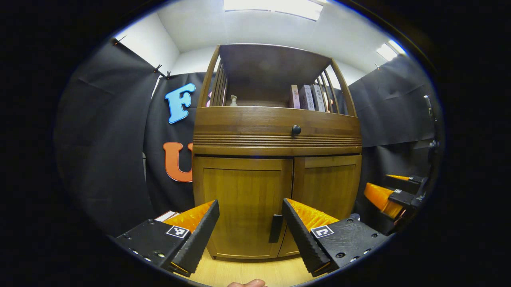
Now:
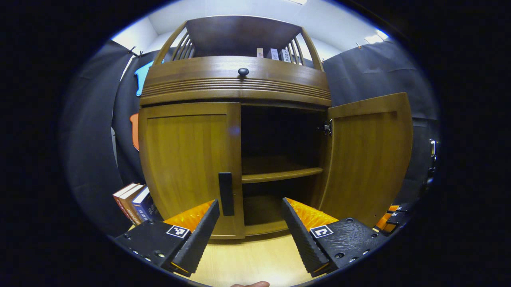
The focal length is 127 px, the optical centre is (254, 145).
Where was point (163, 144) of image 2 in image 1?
[220, 192]
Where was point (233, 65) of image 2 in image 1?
[284, 120]
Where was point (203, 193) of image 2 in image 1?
[252, 229]
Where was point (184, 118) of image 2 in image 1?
[243, 172]
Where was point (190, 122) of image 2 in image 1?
[249, 175]
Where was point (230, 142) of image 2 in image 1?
[283, 192]
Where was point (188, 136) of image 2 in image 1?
[247, 187]
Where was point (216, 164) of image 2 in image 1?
[269, 210]
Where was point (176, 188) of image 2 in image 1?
[228, 226]
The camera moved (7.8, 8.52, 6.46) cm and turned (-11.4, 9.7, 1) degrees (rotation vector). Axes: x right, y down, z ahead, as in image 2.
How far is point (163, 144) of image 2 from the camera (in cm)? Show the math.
Match in image 1: (220, 192)
Lens distortion: too large to triangulate
Estimated depth ≈ 25.2 cm
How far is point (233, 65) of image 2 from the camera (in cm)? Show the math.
Match in image 1: (284, 120)
Lens distortion: too large to triangulate
Estimated depth ≈ 25.7 cm
